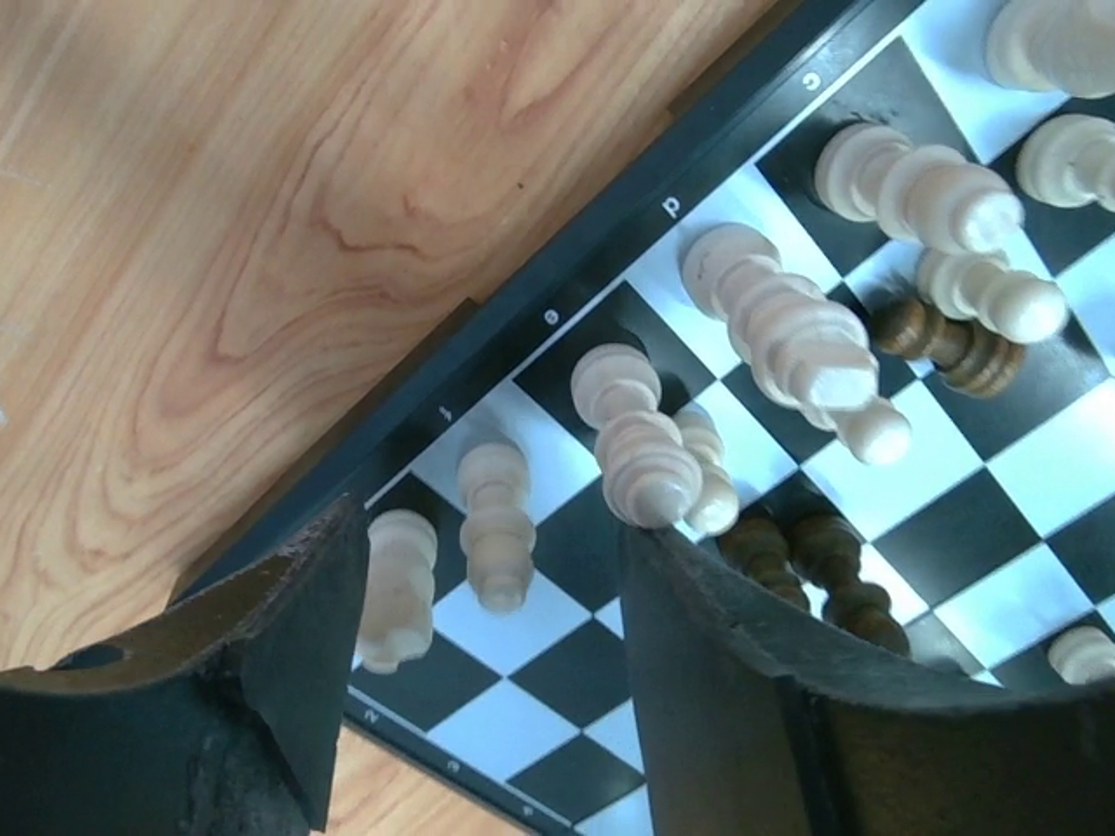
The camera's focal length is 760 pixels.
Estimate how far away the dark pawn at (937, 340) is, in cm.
14.6
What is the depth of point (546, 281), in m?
0.150
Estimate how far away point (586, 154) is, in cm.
15.5
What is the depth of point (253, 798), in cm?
7.8
